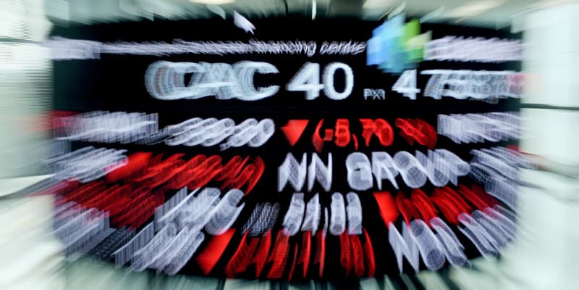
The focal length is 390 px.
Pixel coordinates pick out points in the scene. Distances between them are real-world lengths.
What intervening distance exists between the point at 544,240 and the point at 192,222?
2.27 meters

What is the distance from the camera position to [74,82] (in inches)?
116

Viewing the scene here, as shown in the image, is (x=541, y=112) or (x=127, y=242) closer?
(x=541, y=112)

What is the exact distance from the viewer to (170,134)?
2.80m

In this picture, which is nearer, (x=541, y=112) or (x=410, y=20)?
(x=541, y=112)

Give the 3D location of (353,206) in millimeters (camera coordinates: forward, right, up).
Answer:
(2826, 459, -443)

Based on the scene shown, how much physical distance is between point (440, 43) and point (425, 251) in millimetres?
1553

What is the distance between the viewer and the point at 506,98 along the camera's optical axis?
3.26m

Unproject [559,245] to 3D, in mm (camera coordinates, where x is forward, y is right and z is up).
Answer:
(2285, 1562, -581)

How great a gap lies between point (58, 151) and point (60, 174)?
177mm

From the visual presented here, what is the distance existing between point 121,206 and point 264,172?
108 cm

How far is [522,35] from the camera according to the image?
3.14 metres

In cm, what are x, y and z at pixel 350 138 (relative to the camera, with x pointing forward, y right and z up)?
(282, 44, 5)

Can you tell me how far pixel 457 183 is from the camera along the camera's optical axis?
3.07 m

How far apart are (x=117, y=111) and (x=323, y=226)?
170 cm

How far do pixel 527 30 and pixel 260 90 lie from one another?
1748mm

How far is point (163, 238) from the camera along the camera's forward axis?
9.19ft

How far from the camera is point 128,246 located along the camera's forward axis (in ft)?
9.37

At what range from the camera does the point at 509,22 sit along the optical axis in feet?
10.6

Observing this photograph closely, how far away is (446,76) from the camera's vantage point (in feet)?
9.70
